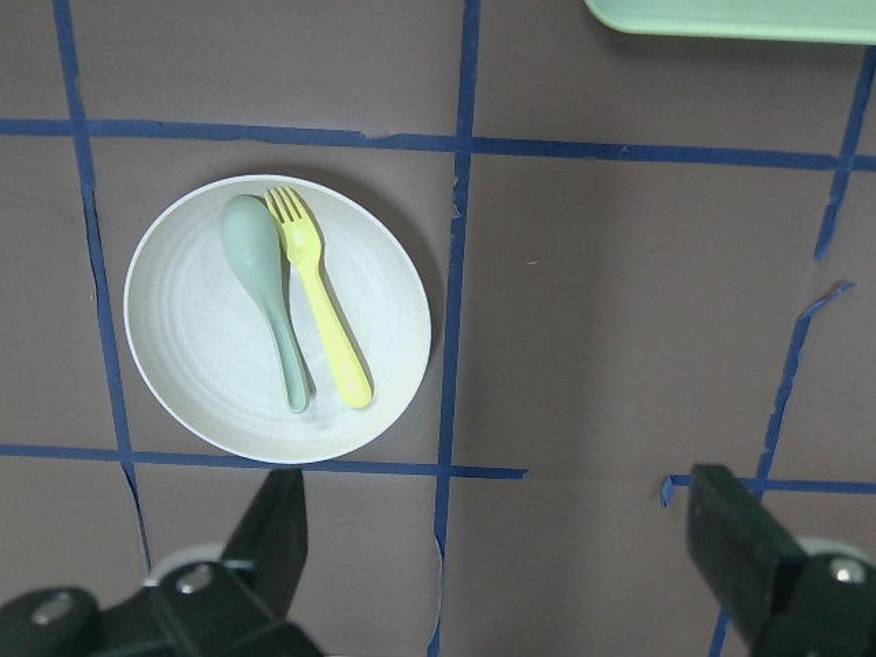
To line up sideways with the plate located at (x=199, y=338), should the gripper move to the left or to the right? left
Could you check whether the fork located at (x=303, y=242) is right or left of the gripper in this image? left
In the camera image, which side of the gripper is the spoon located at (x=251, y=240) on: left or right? left
